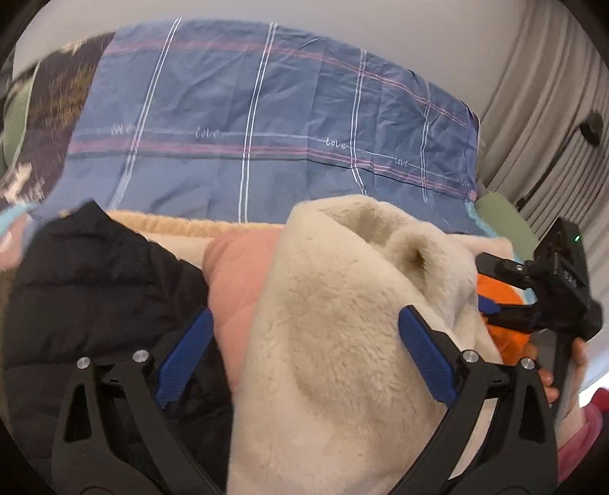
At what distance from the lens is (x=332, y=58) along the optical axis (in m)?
0.569

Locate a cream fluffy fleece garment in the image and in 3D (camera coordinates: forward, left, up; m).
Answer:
(343, 324), at (0.106, -0.019, -0.039)

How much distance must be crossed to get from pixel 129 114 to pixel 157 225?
38.6cm

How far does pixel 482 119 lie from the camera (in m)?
0.978

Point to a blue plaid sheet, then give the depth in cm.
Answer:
[267, 126], 58.4 cm

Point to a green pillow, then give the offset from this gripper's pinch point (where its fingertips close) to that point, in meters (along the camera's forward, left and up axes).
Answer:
[502, 213], offset (0.675, -0.944, 0.171)

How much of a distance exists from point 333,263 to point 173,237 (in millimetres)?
338

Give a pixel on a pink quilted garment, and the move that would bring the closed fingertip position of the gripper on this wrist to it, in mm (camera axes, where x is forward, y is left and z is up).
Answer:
(236, 289), offset (63, 58, -6)

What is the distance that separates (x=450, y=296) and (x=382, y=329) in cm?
4.1

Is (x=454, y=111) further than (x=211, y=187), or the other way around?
(x=454, y=111)

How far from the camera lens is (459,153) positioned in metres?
0.792

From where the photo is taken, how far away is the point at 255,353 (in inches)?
4.40

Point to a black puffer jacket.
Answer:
(95, 289)

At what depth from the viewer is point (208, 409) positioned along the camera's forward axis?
12.9 centimetres

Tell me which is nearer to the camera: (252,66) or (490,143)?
(252,66)

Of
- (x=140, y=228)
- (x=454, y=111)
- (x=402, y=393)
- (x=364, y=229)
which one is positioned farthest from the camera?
(x=454, y=111)

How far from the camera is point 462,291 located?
0.105m

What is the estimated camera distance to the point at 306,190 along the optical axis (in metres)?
0.572

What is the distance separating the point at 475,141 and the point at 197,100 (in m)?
1.143

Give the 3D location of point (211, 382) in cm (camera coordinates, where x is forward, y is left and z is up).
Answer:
(14.9, 7.3, -11.0)

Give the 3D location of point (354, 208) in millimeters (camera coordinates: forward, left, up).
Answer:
(148, -33, 22)

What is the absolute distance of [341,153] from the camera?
64.8 centimetres
